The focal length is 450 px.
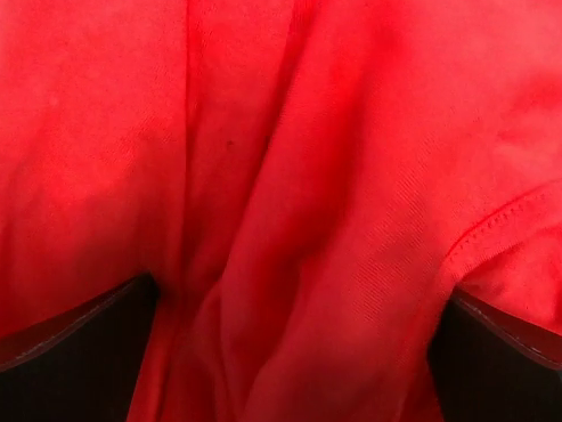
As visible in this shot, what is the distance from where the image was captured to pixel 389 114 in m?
0.112

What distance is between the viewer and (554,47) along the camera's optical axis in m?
0.115

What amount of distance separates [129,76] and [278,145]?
0.142 feet

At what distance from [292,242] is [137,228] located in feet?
0.144

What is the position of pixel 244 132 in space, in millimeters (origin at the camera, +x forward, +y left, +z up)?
(122, 10, 21)

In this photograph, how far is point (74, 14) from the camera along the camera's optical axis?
0.388 feet

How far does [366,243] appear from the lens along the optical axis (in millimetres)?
112

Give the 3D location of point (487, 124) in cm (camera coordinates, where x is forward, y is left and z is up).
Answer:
(11.2, -5.2, 2.2)

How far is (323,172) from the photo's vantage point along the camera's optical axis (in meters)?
0.118

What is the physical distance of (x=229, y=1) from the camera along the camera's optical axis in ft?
0.383

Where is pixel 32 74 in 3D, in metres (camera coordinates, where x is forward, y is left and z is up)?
(0.119, 0.065, 0.035)

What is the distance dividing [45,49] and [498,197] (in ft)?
0.406

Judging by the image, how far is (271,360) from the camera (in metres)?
0.121

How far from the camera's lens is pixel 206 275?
0.431 ft

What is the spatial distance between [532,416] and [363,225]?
0.055 meters

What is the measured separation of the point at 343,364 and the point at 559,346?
49mm

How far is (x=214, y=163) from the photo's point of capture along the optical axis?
124 millimetres

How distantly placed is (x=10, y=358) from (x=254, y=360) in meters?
0.064
